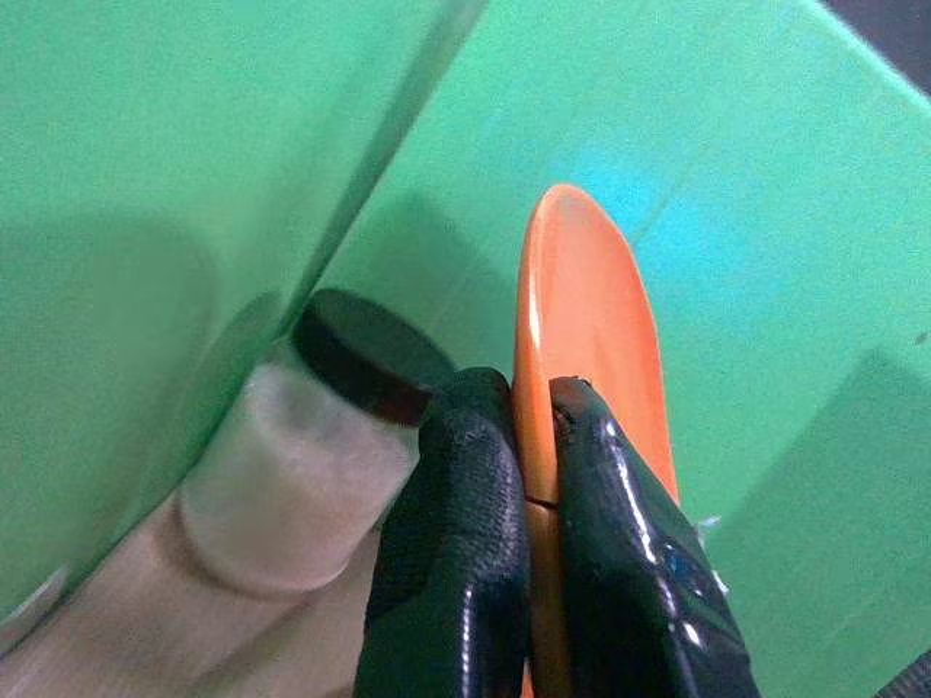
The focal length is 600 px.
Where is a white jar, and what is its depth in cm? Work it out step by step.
Location: (312, 451)
Edges: (232, 584), (395, 318)
Apparent size = sqrt((395 - 232)**2 + (584 - 318)**2) = 312 px
True size ~ 17.6 cm
Depth = focal length * true size / apparent size = 600 * 17.6 / 312 = 33.8 cm
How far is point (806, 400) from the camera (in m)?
0.423
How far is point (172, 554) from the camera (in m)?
0.323
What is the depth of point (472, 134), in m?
0.359
